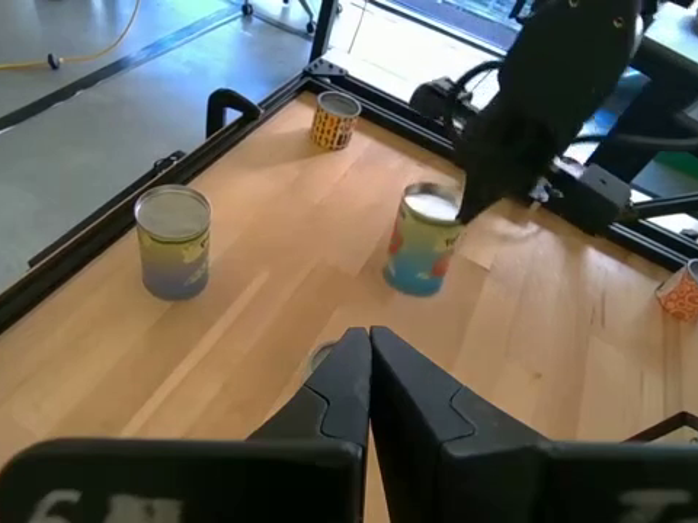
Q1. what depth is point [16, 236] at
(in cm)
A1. 142.4cm

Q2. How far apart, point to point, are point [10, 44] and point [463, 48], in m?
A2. 2.522m

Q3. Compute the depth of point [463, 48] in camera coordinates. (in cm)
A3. 307.2cm

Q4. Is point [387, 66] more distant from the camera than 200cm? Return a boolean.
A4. true

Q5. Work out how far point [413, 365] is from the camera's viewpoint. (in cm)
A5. 8.5cm

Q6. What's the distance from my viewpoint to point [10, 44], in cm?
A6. 204.1cm

